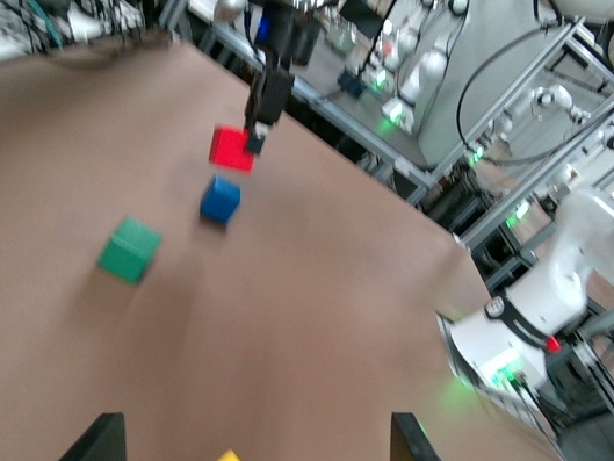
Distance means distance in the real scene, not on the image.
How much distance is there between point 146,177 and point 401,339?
531mm

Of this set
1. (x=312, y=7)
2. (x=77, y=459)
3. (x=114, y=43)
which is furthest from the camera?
(x=114, y=43)

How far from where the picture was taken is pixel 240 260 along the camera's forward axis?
71.1 cm

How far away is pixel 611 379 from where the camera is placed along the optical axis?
1.40 meters

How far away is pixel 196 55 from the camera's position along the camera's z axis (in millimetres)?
1431

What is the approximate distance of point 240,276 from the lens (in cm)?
67.8

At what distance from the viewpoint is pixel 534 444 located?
2.723 feet

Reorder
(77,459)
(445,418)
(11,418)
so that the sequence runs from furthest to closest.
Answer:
(445,418), (11,418), (77,459)

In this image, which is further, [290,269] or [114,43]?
[114,43]

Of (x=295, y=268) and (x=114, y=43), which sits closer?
(x=295, y=268)

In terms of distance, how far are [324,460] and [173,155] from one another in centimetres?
59.0

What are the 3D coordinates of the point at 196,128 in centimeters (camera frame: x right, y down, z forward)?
(-24.4, -22.5, 99.5)

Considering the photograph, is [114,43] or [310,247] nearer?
[310,247]

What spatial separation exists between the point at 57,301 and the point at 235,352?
0.21m

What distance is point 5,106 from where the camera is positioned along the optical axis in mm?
643

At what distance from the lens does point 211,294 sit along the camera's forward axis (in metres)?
0.61

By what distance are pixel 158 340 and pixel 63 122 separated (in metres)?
0.42

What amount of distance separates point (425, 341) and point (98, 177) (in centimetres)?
65.6

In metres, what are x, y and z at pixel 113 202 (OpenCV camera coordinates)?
(-0.275, -0.039, 0.627)

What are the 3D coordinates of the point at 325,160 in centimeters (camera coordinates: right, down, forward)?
(5.5, -21.1, 138.7)

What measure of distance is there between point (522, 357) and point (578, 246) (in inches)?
8.73

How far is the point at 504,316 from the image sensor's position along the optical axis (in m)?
0.86

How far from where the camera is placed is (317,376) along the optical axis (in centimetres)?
60.7
